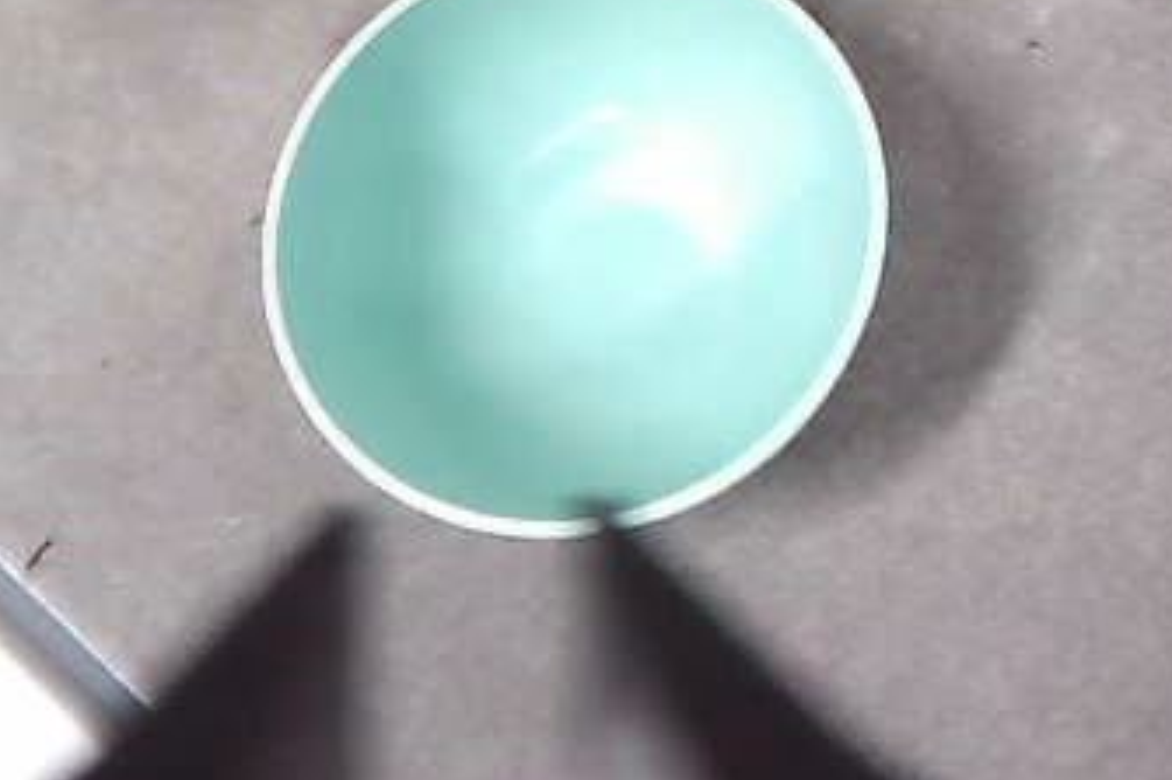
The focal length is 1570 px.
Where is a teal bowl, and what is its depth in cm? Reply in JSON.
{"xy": [582, 194], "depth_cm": 35.0}
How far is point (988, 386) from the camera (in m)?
0.31
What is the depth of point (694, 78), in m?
0.33
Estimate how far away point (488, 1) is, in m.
0.32
